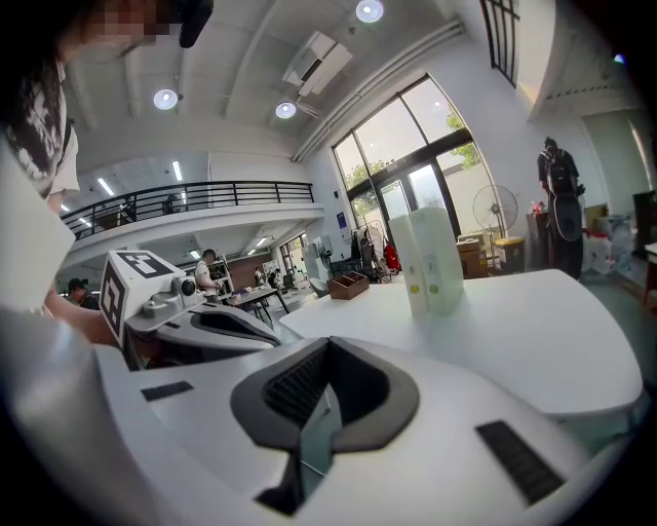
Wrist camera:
Comparing the point at (324, 241) and the point at (428, 205), the smaller distance from the camera belongs to the point at (428, 205).
The distance from the point at (445, 203) to the point at (192, 207) is 5.8 meters.
The point at (324, 241) lies at a distance from the point at (256, 186) of about 2.7 meters.
The distance of the point at (428, 205) from the point at (467, 288) is about 3.3 meters.
The picture puts the point at (445, 203) at a depth of 2.7 meters.
